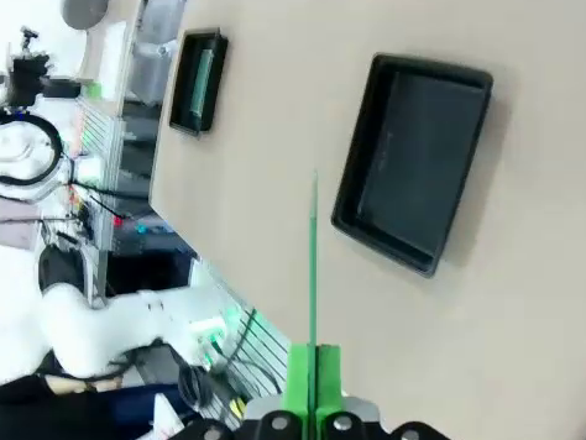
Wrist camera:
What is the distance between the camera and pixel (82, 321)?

about 78.3 centimeters

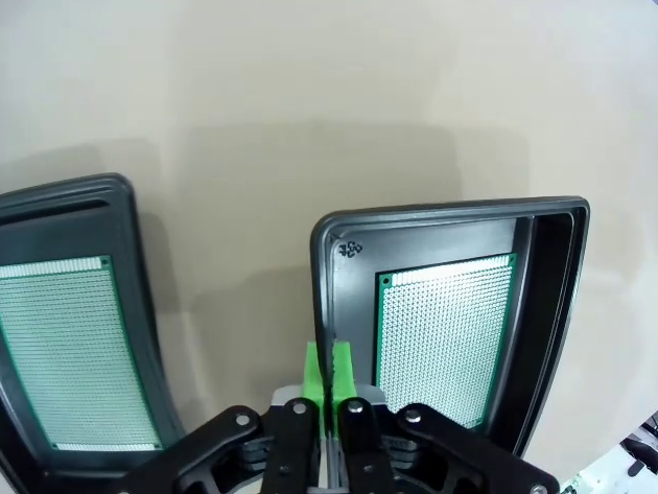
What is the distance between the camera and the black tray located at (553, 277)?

about 15.3 centimeters

